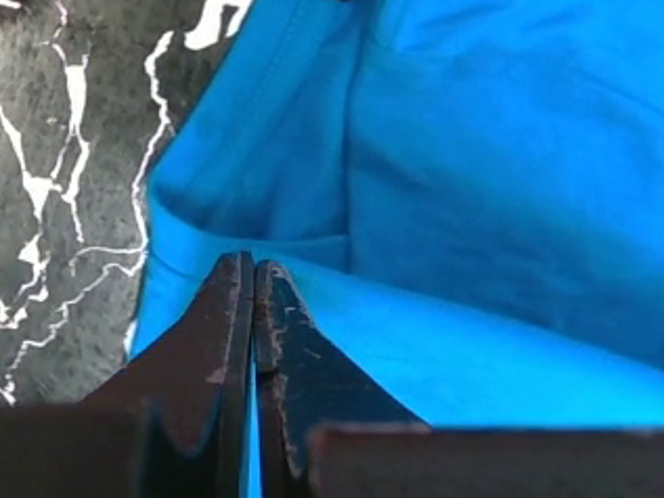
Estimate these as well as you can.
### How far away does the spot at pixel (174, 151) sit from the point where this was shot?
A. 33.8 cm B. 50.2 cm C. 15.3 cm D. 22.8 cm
D. 22.8 cm

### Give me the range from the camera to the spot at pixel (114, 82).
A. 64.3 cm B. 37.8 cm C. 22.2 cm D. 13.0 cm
C. 22.2 cm

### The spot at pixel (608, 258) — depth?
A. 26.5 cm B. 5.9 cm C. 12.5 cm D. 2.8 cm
A. 26.5 cm

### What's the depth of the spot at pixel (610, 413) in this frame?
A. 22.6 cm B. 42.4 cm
A. 22.6 cm

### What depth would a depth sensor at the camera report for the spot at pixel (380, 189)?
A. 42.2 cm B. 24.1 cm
B. 24.1 cm

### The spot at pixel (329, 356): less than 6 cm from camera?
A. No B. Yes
A. No

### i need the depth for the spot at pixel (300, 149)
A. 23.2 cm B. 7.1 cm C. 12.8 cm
A. 23.2 cm

